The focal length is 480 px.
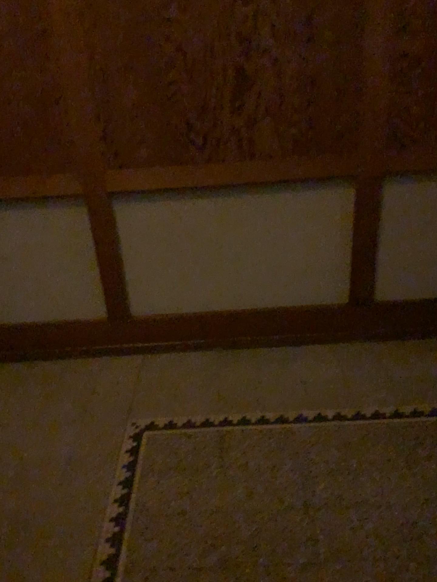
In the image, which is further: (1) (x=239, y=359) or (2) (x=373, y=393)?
(1) (x=239, y=359)

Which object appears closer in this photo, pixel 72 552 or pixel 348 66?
pixel 72 552

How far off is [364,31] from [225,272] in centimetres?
122

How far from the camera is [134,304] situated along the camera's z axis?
2525 millimetres

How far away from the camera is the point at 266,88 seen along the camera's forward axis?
2.06 m

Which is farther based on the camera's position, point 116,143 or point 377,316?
point 377,316

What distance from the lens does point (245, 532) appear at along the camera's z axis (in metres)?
1.59

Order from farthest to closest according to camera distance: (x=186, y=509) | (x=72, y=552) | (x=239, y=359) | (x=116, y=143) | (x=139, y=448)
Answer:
(x=239, y=359), (x=116, y=143), (x=139, y=448), (x=186, y=509), (x=72, y=552)

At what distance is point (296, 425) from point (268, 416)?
0.42ft

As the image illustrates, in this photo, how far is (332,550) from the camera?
59.5 inches

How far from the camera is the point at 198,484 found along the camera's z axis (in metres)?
1.78

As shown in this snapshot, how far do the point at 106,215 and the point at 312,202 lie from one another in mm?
974

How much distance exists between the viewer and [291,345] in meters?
2.56

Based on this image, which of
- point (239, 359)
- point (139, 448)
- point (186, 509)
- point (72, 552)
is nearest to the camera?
point (72, 552)

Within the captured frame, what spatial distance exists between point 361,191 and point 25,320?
1.83m

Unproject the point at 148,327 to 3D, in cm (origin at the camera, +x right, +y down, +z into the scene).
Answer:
(-37, 23, 256)

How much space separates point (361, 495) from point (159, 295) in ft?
4.37

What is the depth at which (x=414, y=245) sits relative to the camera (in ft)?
7.86

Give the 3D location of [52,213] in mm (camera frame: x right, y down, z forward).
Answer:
(-787, -339, 2312)

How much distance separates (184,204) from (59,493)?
1330mm

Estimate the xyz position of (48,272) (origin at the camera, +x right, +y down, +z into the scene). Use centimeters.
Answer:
(-85, -6, 244)

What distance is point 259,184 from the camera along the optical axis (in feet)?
7.40

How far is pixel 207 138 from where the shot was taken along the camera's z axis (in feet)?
7.05
